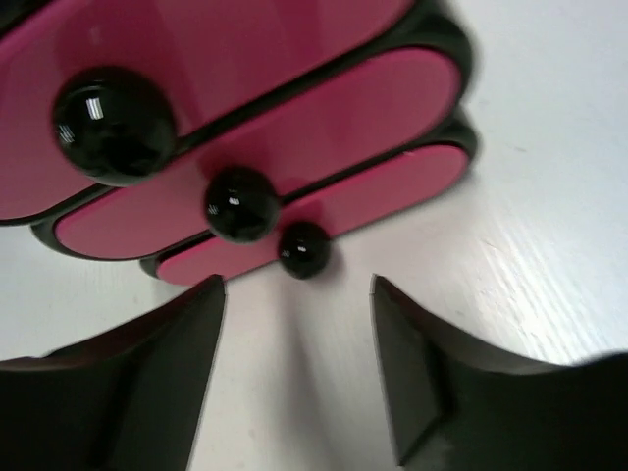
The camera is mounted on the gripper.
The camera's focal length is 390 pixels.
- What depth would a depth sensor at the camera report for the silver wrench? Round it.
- I can't see the silver wrench here.
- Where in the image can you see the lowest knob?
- x=302, y=250
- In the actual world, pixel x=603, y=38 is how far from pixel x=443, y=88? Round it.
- 14 centimetres
